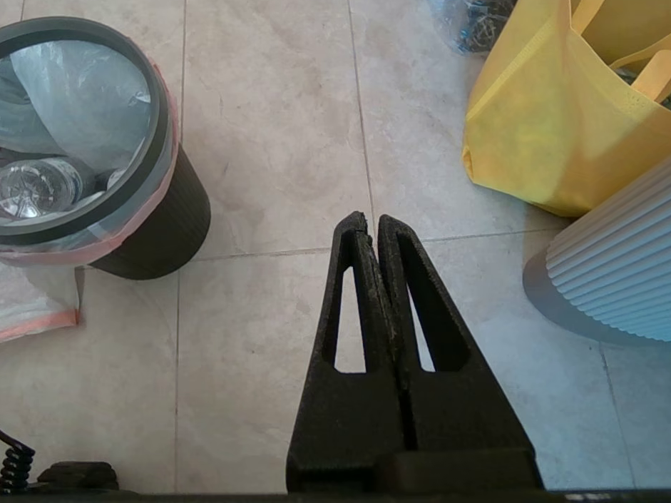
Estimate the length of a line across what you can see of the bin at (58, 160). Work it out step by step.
Actual span ≈ 27.2 cm
Edges: (46, 264), (75, 17)
Span in the image = sqrt((75 - 46)^2 + (264 - 17)^2) = 249 px
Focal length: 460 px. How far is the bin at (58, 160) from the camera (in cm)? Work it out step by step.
Distance = focal length * actual span / span in the image = 460 * 27.2 / 249 = 50.2 cm
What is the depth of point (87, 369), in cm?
65.6
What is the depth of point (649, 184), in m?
0.405
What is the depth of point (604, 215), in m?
0.472
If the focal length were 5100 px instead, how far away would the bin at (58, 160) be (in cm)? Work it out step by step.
Distance = focal length * actual span / span in the image = 5100 * 27.2 / 249 = 557.1 cm
